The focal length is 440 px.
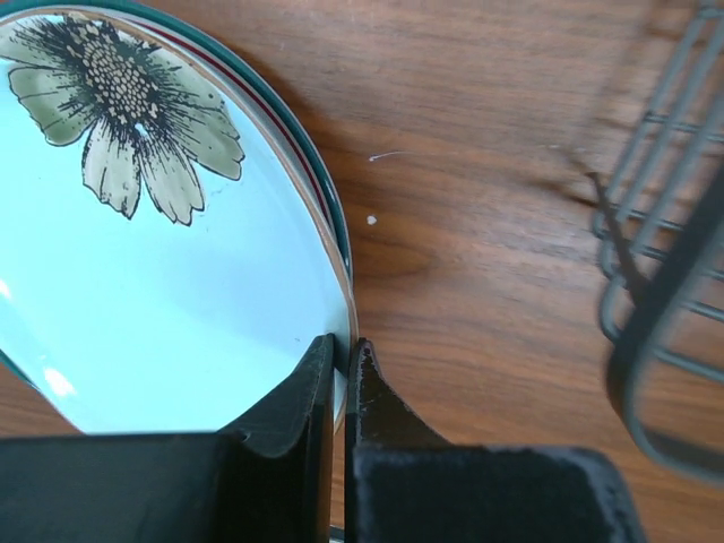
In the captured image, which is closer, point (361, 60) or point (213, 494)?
point (213, 494)

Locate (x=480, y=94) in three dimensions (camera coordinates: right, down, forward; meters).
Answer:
(0.041, -0.067, 0.164)

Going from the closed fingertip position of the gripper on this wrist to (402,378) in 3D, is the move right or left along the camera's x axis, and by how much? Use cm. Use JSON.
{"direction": "right", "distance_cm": 2.4}

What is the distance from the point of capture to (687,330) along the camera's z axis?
186 mm

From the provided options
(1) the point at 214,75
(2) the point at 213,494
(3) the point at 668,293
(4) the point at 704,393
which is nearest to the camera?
(2) the point at 213,494

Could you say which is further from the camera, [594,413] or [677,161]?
[594,413]

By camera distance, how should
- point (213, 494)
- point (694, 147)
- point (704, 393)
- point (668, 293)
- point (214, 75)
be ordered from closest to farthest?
point (213, 494) < point (668, 293) < point (214, 75) < point (694, 147) < point (704, 393)

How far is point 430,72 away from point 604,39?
0.061 m

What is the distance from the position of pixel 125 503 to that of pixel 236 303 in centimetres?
14.2

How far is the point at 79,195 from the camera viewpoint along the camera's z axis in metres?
0.168

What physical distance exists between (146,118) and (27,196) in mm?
66

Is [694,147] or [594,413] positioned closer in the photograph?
[694,147]

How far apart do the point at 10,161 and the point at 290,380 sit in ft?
0.496

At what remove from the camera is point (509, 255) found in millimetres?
185

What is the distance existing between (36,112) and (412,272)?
155 mm

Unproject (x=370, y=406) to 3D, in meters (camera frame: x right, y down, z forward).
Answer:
(0.000, 0.026, 0.089)

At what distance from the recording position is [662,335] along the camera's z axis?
67 millimetres

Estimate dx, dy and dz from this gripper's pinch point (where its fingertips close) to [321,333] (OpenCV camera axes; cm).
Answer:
(-0.9, -0.4, 0.9)

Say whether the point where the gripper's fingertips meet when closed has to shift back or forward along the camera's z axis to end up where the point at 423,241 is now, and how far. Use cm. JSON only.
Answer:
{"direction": "forward", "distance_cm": 4.1}

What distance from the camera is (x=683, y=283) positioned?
64 millimetres

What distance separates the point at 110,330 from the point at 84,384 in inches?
1.39

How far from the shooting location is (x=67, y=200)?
0.558 feet

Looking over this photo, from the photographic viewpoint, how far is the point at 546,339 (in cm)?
19.8

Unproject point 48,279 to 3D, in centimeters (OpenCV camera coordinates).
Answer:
(-13.6, 0.2, 18.5)

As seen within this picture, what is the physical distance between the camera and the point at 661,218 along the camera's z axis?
170 mm

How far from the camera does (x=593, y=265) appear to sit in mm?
182

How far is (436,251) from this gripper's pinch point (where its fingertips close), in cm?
6.5
